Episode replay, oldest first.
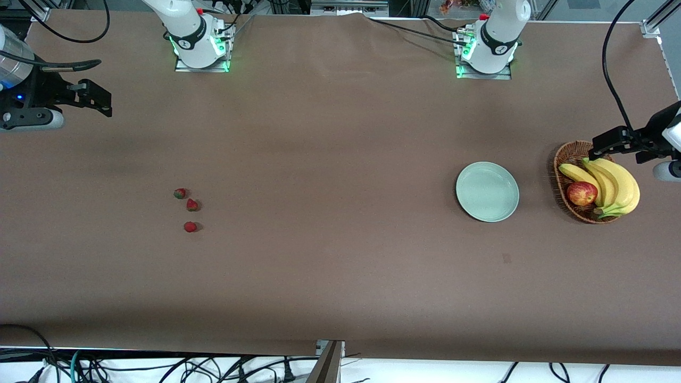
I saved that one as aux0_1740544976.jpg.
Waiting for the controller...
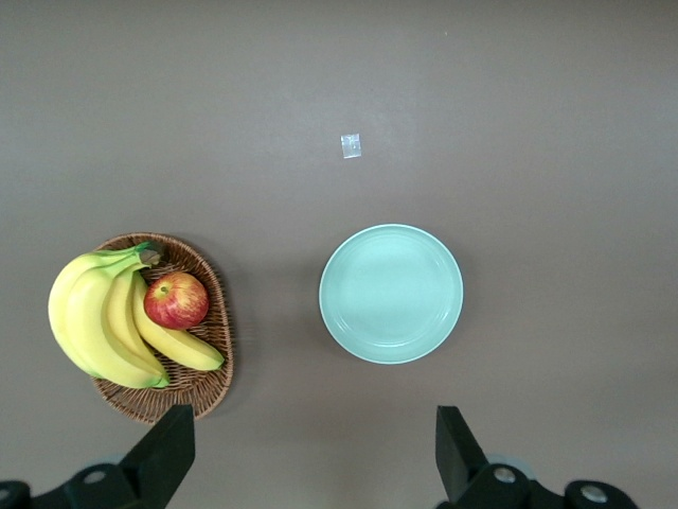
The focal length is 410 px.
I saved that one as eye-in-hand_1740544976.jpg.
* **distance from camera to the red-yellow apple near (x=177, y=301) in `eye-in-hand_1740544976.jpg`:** 0.515 m.
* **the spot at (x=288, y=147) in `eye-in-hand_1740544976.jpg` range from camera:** 0.550 m.
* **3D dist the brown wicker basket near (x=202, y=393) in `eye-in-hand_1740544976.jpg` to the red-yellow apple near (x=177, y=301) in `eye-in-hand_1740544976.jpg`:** 0.162 m.
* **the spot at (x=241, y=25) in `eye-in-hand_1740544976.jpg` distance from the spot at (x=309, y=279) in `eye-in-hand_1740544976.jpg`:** 0.343 m.
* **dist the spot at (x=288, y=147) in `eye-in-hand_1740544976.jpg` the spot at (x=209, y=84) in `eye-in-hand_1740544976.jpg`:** 0.131 m.
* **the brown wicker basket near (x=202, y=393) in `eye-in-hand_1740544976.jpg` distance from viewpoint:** 0.593 m.
